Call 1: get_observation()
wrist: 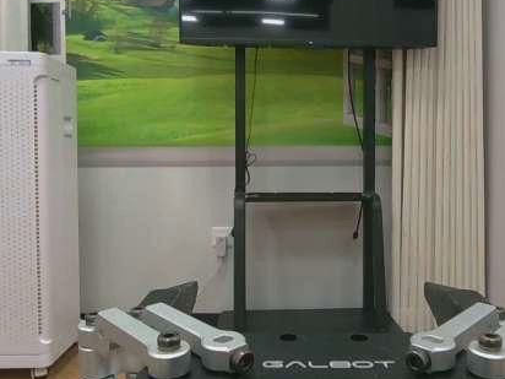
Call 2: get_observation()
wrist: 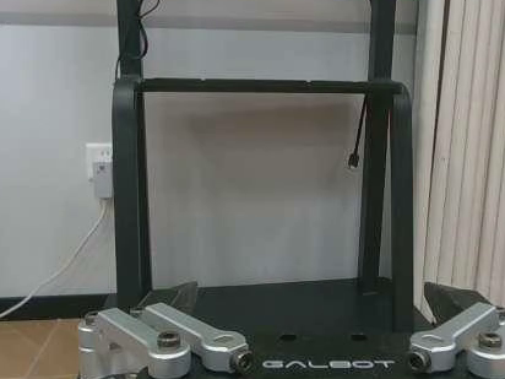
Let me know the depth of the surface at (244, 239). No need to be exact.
roughly 1.2 m
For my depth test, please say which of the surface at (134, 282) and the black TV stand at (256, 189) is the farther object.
the black TV stand at (256, 189)
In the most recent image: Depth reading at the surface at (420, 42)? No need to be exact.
roughly 1.1 m
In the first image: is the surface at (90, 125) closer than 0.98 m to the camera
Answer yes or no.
no
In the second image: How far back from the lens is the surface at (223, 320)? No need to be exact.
roughly 1.0 m
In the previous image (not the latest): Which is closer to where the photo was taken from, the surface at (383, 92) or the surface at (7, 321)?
the surface at (7, 321)
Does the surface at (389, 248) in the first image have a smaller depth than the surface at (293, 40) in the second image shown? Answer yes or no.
no
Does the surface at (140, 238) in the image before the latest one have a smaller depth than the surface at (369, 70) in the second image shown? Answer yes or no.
no
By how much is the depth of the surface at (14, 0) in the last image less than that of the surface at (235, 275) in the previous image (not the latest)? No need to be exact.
0.8 m
